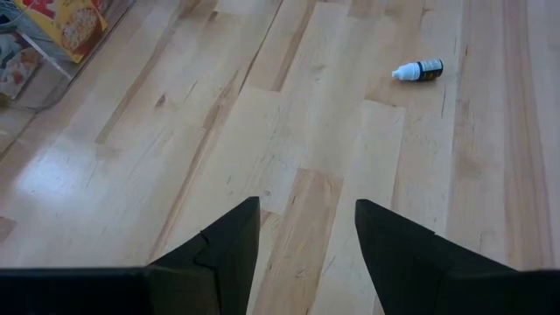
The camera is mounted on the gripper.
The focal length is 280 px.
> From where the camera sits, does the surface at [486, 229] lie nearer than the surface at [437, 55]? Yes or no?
yes
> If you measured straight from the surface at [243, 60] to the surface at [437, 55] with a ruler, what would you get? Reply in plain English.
About 8.6in, straight-line.
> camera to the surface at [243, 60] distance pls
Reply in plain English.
That's 13.1in.
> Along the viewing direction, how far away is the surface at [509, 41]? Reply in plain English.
I'd say 12.2in.
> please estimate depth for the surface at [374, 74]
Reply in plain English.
Close to 12.1in.
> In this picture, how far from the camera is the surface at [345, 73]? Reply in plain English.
Its depth is about 12.3in.
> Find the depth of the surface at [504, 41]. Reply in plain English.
The camera is 12.3in from the surface at [504, 41].
